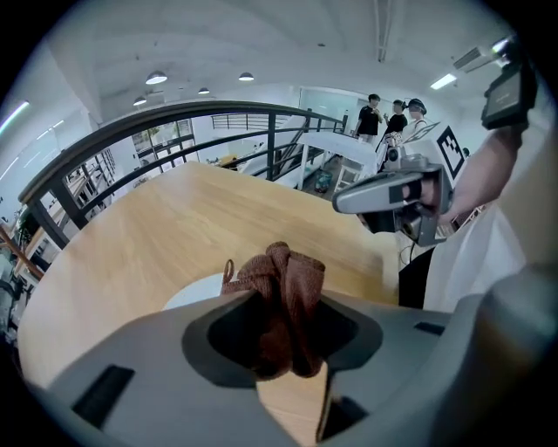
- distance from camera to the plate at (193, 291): 13.6 centimeters
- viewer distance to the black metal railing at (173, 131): 442.1 centimeters
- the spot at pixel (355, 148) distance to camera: 116.0 centimeters
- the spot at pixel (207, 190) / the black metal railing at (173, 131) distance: 760.3 centimeters
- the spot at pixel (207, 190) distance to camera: 32.4 centimeters
